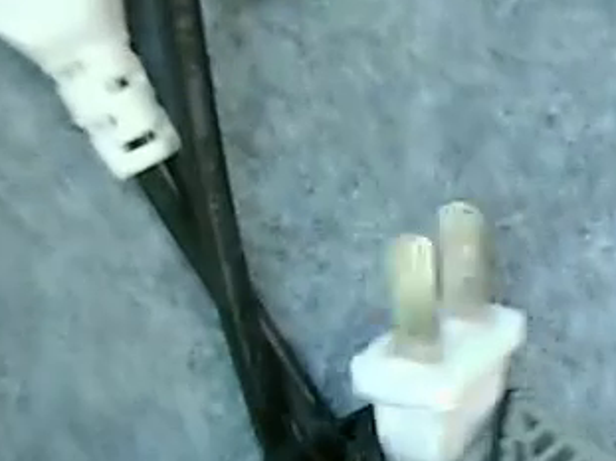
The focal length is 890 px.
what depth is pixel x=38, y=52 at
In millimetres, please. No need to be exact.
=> 111 millimetres
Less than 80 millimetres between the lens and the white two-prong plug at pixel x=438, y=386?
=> No
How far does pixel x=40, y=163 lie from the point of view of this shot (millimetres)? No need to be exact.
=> 126 millimetres
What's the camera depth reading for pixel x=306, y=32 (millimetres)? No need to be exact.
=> 113 millimetres
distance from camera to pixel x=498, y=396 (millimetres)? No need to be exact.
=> 110 millimetres
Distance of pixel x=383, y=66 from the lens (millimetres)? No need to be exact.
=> 112 millimetres
